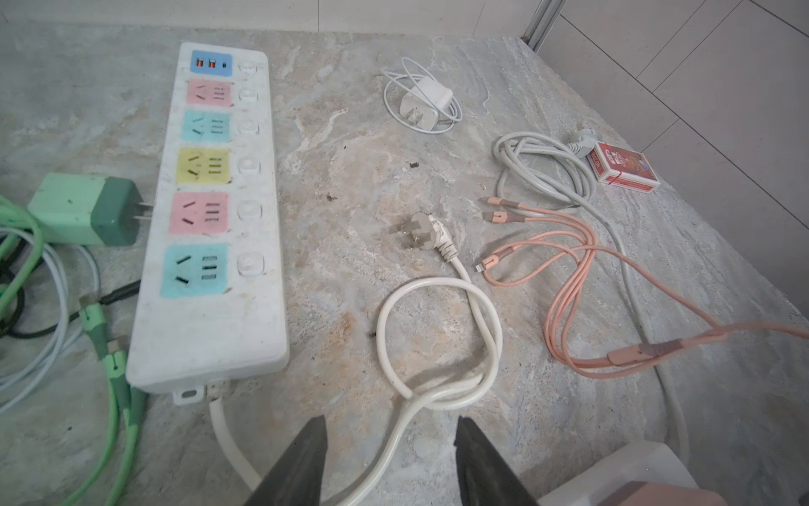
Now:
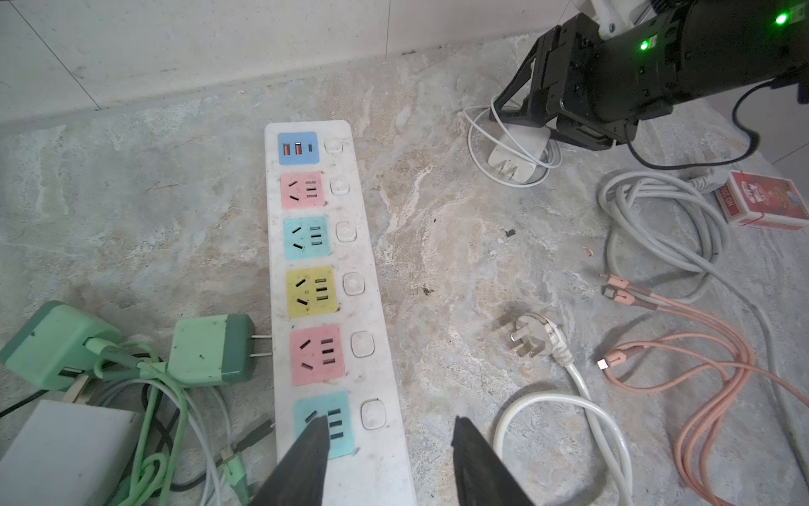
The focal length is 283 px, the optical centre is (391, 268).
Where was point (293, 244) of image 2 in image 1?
[192, 129]
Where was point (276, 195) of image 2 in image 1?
[181, 91]
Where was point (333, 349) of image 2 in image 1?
[218, 211]
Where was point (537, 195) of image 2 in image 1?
[441, 142]
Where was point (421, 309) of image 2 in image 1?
[322, 210]
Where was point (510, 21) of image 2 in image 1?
[430, 25]
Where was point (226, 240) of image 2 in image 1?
[127, 136]
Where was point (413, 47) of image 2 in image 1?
[345, 30]
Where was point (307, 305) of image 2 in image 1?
[197, 175]
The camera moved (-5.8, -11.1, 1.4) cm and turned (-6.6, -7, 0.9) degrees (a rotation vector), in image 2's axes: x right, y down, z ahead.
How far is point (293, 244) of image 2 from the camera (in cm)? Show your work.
Same point in image 1: (192, 129)
Lens distortion: small, but non-square pixels can throw off triangulation
Depth by eye ≈ 21.7 cm
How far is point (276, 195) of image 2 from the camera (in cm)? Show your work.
Same point in image 1: (181, 91)
Lens distortion: small, but non-square pixels can throw off triangulation
Depth by eye ≈ 23.1 cm
